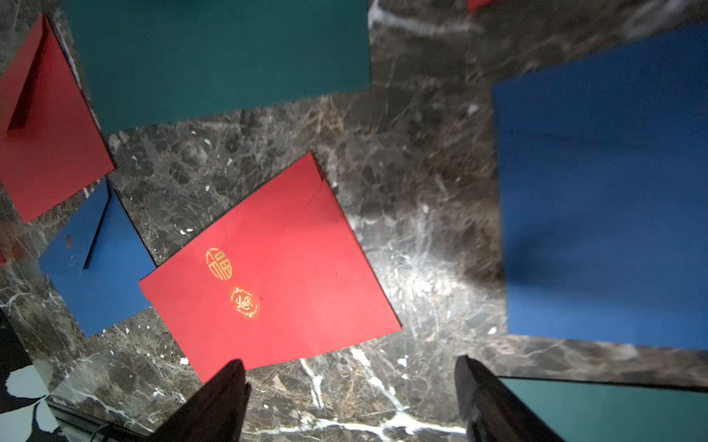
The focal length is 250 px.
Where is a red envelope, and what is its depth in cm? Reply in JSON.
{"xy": [269, 292], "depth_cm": 18.0}
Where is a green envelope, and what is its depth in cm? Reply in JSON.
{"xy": [178, 60], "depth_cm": 15.2}
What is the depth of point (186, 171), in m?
0.177
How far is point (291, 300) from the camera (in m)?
0.174
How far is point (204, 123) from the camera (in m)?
0.159
